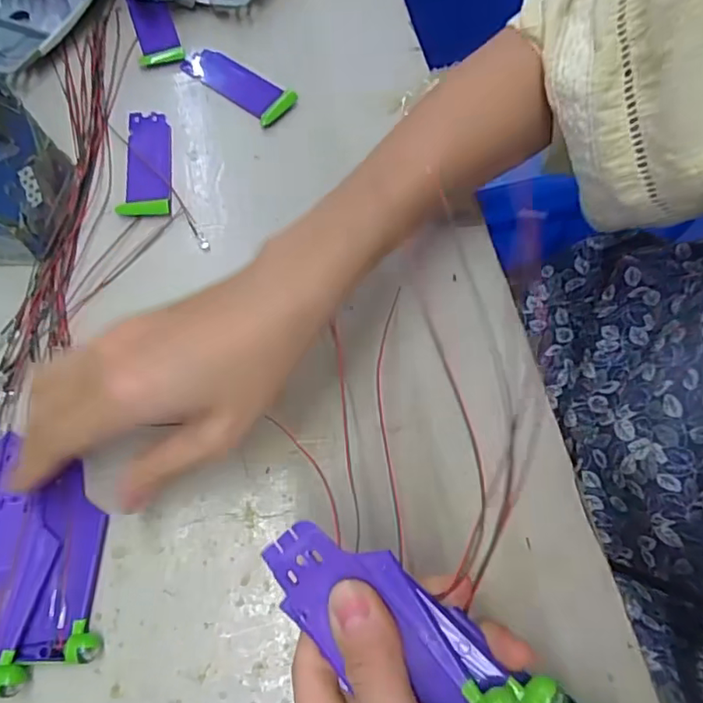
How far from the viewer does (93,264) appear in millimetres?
317

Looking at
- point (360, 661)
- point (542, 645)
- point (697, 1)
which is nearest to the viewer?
point (360, 661)

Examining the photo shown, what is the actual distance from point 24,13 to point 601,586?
0.499 metres

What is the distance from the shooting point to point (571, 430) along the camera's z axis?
40.0 cm

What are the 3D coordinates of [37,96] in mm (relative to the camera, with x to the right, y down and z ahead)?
(-205, -164, 360)

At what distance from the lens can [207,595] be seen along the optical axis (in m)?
0.256

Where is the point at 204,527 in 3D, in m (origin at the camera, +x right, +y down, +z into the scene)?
(-0.073, 0.087, 0.268)

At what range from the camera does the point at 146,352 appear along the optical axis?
8.51 inches

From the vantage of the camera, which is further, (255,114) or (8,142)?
(255,114)

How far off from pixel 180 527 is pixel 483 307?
0.203m

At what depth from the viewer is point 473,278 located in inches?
13.04

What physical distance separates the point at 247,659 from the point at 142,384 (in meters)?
0.138

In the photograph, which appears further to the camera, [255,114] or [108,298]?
[255,114]

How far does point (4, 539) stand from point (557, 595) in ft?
0.863

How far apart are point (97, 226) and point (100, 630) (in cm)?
22.0

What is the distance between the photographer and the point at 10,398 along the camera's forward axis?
28.3cm

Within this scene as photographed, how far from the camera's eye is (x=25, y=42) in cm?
36.1

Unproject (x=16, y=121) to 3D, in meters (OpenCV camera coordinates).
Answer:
(-0.174, -0.118, 0.285)

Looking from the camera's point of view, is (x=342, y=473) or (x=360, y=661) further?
(x=342, y=473)

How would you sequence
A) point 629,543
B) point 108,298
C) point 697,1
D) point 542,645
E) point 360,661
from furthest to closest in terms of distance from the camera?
point 629,543 → point 108,298 → point 542,645 → point 697,1 → point 360,661

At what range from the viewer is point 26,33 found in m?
0.363

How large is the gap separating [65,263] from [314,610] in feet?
0.794

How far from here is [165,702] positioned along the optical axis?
0.782 ft
